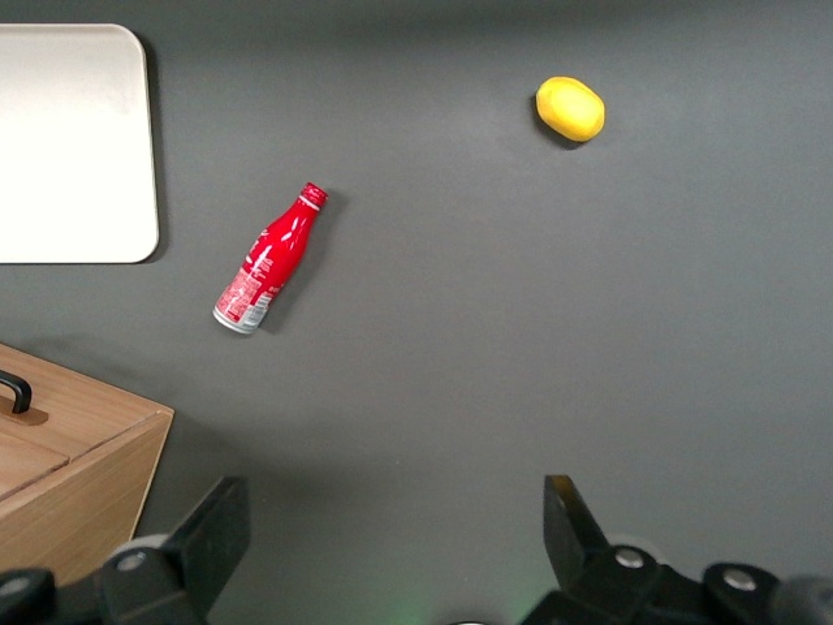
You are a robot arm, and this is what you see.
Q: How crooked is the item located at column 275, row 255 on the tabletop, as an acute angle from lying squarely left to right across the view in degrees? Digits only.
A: 55
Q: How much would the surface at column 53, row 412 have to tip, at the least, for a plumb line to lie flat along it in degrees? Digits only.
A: 3
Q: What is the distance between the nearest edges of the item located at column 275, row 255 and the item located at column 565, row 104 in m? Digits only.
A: 0.248
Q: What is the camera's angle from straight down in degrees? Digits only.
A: 7
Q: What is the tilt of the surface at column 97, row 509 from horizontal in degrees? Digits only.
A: 87
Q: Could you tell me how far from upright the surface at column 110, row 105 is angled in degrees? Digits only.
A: 89
